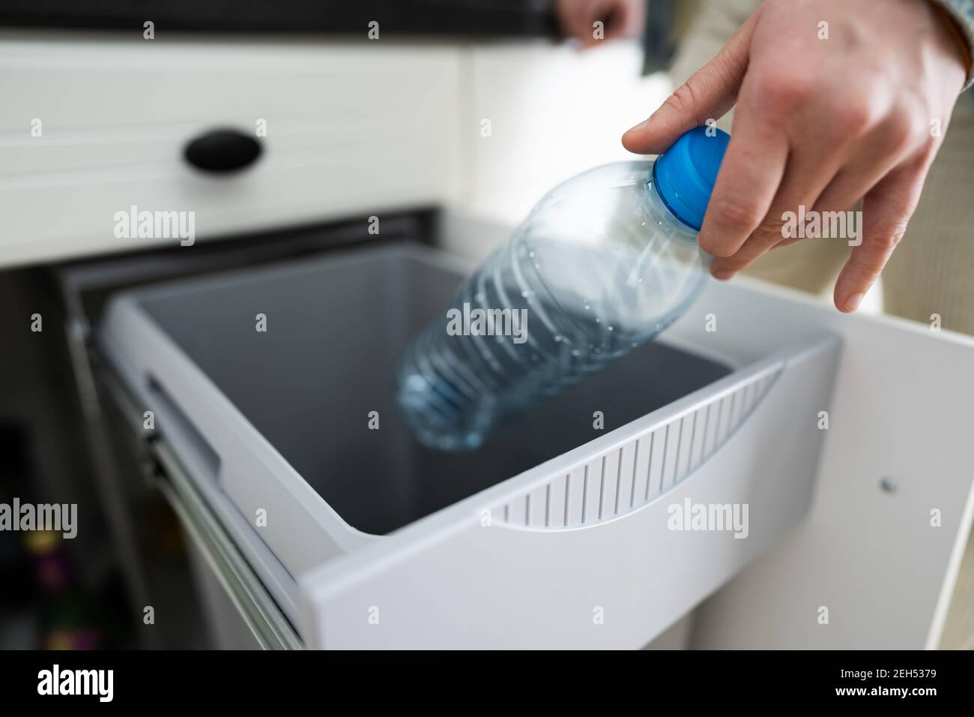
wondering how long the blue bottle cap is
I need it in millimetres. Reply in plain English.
Along its longest axis, the blue bottle cap measures 41 mm.
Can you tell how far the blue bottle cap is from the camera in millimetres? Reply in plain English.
The blue bottle cap lies at roughly 351 mm from the camera.
